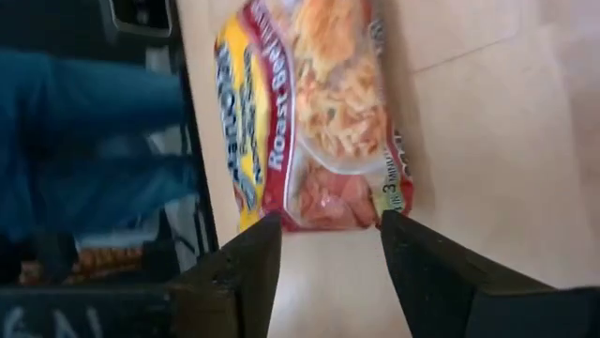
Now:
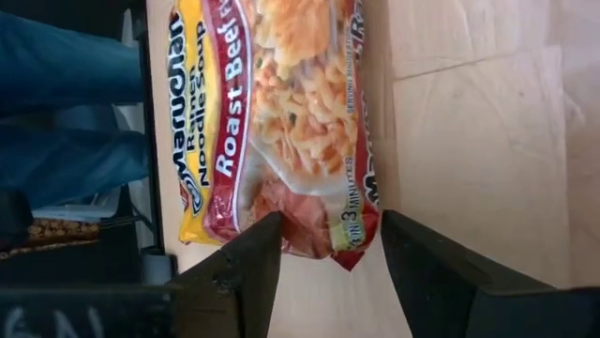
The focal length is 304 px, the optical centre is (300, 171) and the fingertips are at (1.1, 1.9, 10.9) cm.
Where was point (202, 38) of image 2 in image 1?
[249, 59]
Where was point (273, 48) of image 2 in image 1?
[311, 59]
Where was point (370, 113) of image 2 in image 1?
[393, 103]
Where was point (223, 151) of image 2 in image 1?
[273, 149]
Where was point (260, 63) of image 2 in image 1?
[301, 72]
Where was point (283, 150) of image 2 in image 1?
[323, 141]
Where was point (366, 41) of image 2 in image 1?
[385, 43]
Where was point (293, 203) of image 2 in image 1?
[337, 184]
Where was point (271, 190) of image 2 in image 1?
[314, 177]
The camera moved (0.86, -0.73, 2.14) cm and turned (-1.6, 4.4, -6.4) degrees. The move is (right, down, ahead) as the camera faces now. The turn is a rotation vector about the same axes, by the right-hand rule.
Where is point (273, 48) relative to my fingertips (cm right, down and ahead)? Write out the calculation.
Same point in image 1: (311, 59)
Lens distortion: small
Without the rotation = (311, 59) rotated by (1.6, -4.4, 6.4) degrees = (301, 50)
Parallax in x = 301 - 273 = 28 px
Pixels from centre = 301 - 300 = 1 px
Depth = (focal length · move right - pixels from centre · move ahead) / parallax = (304 · 0.86 - 1 · 2.14) / 28 = (261.44 - 2.14) / 28 = 259.3 / 28 = 9.3 cm
Right of the camera = (x - centre x) · depth / focal length = (273 - 300) · 9.3 / 304 = -0.8 cm
Down from the camera = (y - centre y) · depth / focal length = (48 - 171) · 9.3 / 304 = -3.8 cm
From the fingertips = (right, down, depth) - fingertips = (-0.8, -3.8, 9.3) - (1.1, 1.9, 10.9) = (-1.9, -5.7, -1.6) cm
Between the fingers? no
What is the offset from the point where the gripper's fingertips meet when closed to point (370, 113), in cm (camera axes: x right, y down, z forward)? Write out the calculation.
Same point in image 1: (393, 103)
Lens distortion: small
Without the rotation = (393, 103) rotated by (1.6, -4.4, 6.4) degrees = (376, 105)
Parallax in y = 105 - 113 = -8 px, too small to triangulate
Depth by eye ≈ 12.0 cm
Right of the camera = (x - centre x) · depth / focal length = (370 - 300) · 12.0 / 304 = 2.8 cm
Down from the camera = (y - centre y) · depth / focal length = (113 - 171) · 12.0 / 304 = -2.3 cm
From the fingertips = (right, down, depth) - fingertips = (2.8, -2.3, 12.0) - (1.1, 1.9, 10.9) = (1.7, -4.2, 1.1) cm
Between the fingers? no
